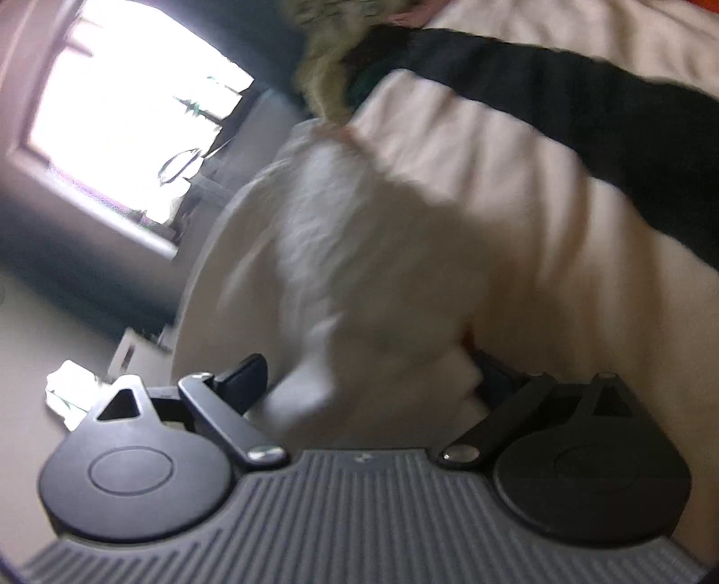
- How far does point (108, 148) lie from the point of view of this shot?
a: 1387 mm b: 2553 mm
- a
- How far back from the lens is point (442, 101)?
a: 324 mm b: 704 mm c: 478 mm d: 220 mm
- a
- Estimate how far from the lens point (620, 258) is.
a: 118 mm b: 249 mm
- a
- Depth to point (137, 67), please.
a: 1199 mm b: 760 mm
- a
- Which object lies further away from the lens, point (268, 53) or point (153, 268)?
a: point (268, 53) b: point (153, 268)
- b
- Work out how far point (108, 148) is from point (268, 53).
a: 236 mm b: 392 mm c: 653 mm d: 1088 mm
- d
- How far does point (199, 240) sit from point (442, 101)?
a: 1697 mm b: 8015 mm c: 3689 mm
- a
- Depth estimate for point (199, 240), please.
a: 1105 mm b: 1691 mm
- b
